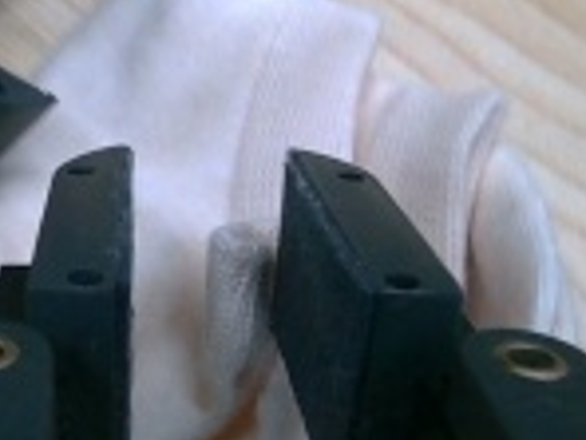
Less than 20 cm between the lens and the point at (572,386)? yes
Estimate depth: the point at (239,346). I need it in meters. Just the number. 0.099
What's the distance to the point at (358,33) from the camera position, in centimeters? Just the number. 12.9
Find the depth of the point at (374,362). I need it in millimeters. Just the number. 77
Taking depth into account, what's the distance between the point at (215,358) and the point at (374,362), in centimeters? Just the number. 2.7
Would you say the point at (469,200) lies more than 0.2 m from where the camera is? no
